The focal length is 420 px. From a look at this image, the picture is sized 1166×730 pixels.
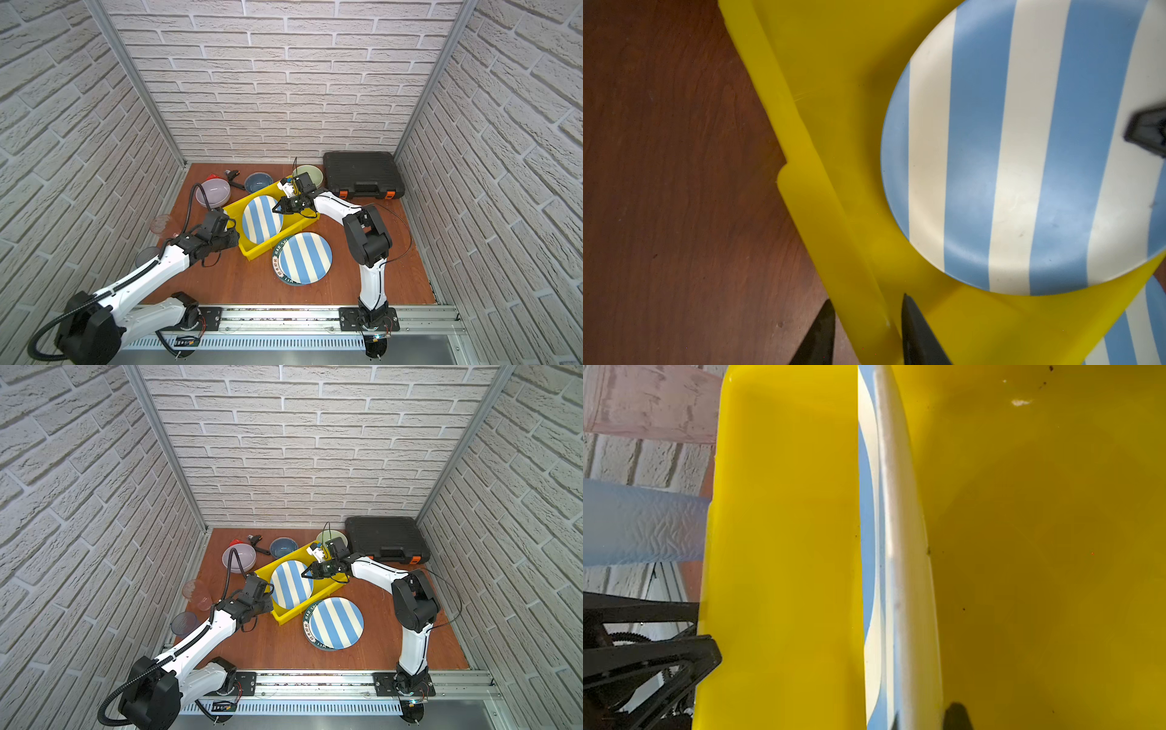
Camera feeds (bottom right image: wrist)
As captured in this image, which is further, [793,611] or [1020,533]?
[793,611]

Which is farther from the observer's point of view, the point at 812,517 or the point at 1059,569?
the point at 812,517

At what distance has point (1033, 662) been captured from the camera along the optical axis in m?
0.189

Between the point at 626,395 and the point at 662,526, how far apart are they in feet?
0.453

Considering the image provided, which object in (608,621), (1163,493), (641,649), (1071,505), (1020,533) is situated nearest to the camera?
(1163,493)

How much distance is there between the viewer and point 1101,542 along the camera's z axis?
16.6cm

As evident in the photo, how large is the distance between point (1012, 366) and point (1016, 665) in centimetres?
13.3

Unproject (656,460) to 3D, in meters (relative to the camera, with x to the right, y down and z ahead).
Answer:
(-0.304, -0.121, 0.634)

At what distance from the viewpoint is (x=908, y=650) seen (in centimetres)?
8.0

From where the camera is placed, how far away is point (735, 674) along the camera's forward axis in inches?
10.27

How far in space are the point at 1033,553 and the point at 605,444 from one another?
598mm

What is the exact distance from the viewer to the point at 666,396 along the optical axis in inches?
16.20

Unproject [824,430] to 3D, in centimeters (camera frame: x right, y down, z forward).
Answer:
(-3.2, -7.3, 27.8)

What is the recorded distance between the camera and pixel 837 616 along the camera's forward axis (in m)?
0.298

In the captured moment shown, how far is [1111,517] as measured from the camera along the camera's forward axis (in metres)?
0.163

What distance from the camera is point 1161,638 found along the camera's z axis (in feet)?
0.491

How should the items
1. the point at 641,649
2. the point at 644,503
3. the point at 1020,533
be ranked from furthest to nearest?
1. the point at 644,503
2. the point at 641,649
3. the point at 1020,533

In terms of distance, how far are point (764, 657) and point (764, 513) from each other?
80mm

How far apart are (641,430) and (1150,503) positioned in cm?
42.9

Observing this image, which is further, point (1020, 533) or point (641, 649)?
point (641, 649)

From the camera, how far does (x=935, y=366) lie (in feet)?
0.653

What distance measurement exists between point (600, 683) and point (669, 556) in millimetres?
279

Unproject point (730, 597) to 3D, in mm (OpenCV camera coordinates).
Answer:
(-79, 24, 259)
